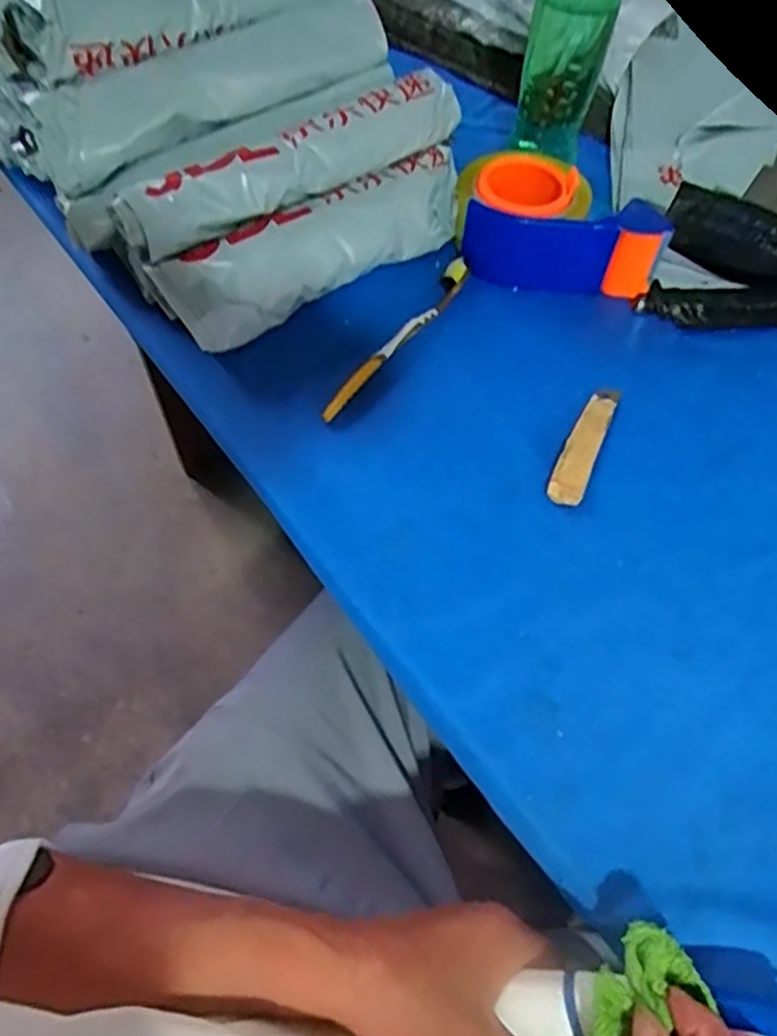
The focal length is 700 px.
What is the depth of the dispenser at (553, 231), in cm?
54.6
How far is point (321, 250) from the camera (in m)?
0.50
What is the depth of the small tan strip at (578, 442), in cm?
47.3
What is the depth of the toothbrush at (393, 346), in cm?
50.9
